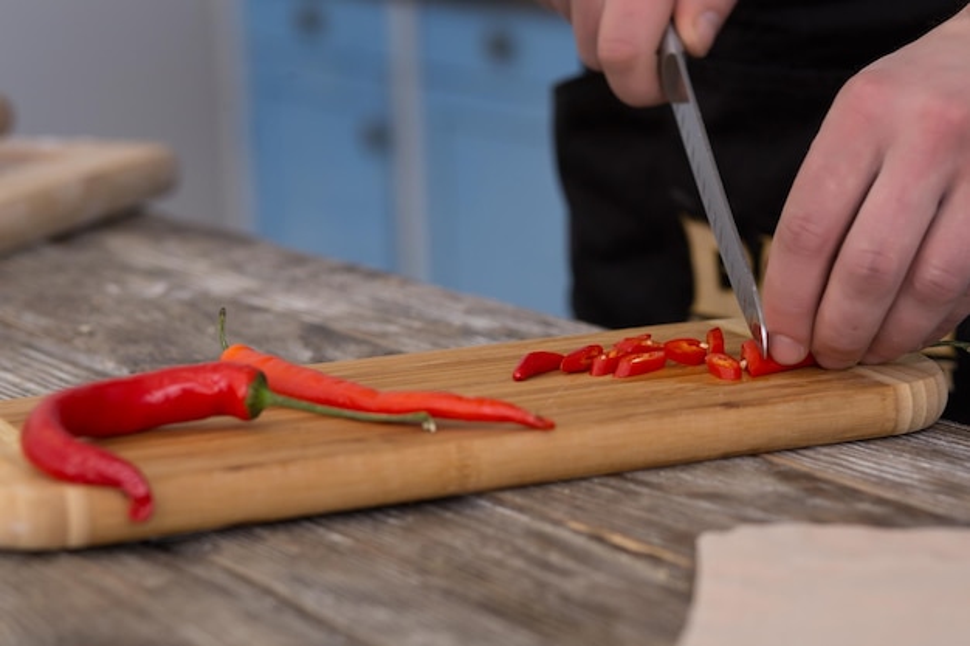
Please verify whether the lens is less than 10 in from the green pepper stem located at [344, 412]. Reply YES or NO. NO
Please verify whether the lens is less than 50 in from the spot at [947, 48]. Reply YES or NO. YES
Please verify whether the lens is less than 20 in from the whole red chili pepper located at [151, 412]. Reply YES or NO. NO
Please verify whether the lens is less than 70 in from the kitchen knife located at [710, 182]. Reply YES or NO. YES
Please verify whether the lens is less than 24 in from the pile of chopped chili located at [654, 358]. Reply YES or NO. NO
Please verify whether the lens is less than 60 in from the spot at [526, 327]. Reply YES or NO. YES
